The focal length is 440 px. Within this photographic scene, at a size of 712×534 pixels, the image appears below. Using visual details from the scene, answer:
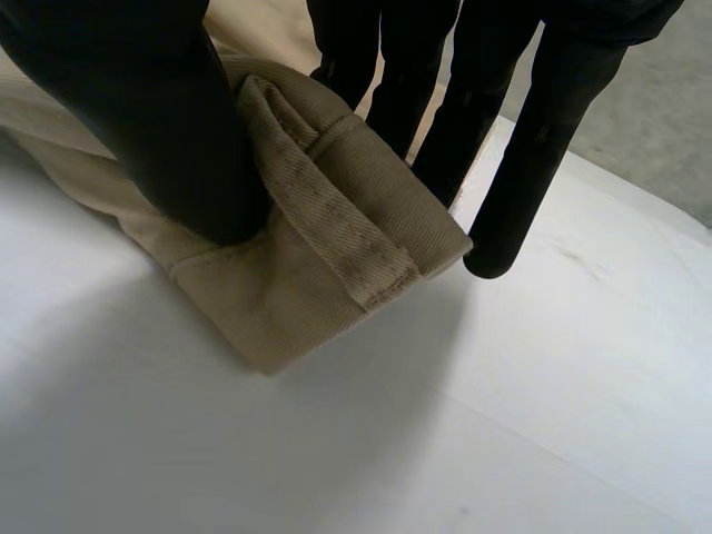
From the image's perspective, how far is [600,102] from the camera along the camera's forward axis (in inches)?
21.26

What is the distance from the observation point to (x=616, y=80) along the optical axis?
524 mm

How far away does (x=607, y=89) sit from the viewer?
53.1cm

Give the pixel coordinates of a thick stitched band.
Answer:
(335, 213)
